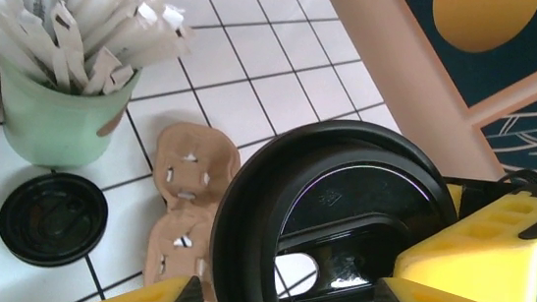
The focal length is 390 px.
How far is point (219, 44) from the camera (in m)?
0.603
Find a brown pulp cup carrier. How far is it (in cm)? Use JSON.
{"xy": [198, 161], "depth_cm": 50.2}
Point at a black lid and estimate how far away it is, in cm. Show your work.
Pixel: (54, 215)
Opposite edges: (53, 174), (53, 266)
Size in pixels = 266 - 174 = 92 px
True size ~ 9.0 cm
Distance from the camera = focal length * true size / size in pixels = 390 * 9.0 / 92 = 38.2 cm
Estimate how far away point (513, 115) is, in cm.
67.6
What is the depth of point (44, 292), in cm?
36.5
